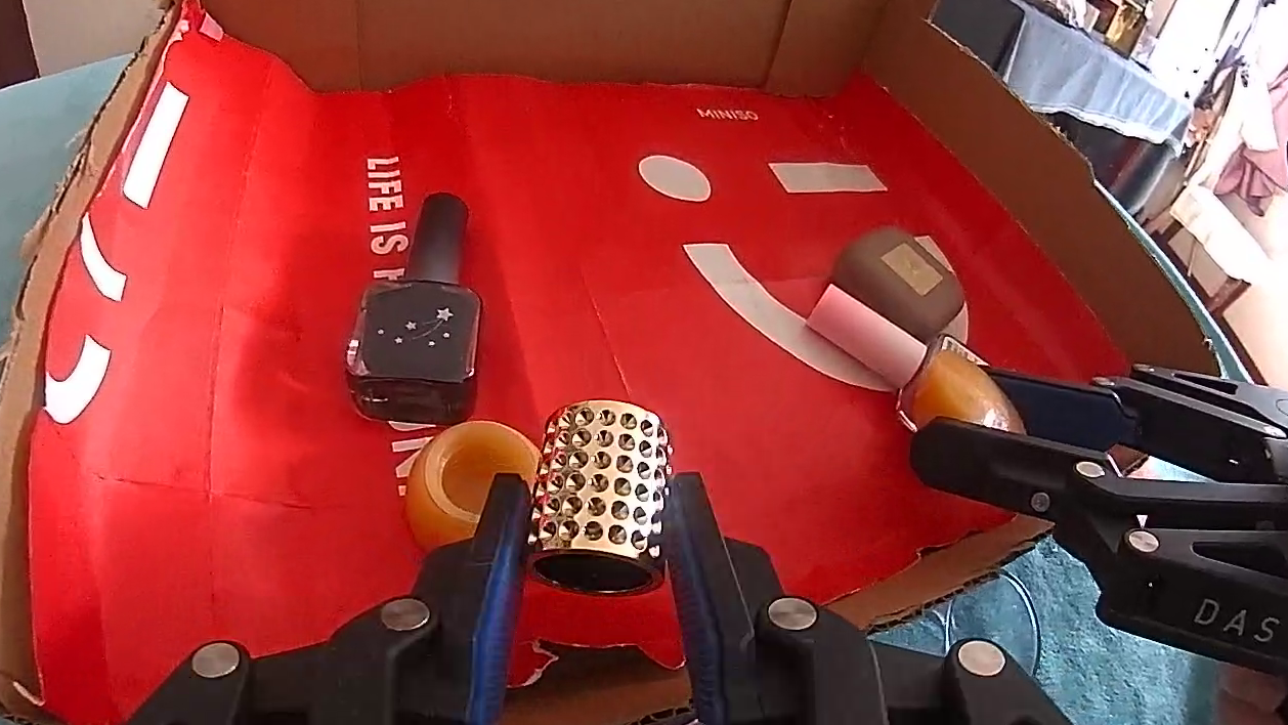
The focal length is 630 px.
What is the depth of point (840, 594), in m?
0.144
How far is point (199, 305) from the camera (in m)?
0.153
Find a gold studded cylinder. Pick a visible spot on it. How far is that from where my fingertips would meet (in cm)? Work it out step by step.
Where the fingertips would meet: pixel (592, 497), depth ≈ 13.1 cm
Gold studded cylinder: pixel (607, 453), depth ≈ 10.9 cm
Forward = object depth - fingertip depth = 10.9 - 13.1 = -2.2 cm
Right of the fingertips ≈ 0.3 cm
Down from the fingertips ≈ -1.4 cm
Total distance = sqrt(forward^2 + right^2 + down^2) = sqrt((-2.2)^2 + 0.3^2 + (-1.4)^2) = 2.6 cm
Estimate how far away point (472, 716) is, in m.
0.066
